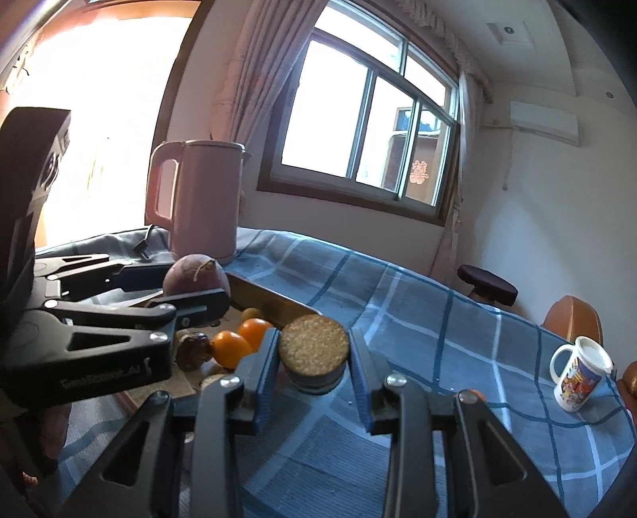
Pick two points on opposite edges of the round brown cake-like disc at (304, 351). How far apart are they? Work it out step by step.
Physical size ≈ 3.2 cm
Edge pixels: (278, 344), (345, 362)
Size in pixels = √((345 - 278)² + (362 - 344)²) = 69 px
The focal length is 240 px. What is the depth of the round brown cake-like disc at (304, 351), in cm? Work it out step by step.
Depth = focal length · physical size / size in pixels = 240 · 3.2 / 69 = 11.1 cm
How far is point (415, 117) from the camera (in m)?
1.530
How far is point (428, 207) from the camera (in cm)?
202.8
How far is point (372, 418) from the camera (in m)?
0.063
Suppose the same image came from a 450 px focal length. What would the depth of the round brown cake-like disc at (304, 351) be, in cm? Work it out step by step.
Depth = focal length · physical size / size in pixels = 450 · 3.2 / 69 = 20.9 cm
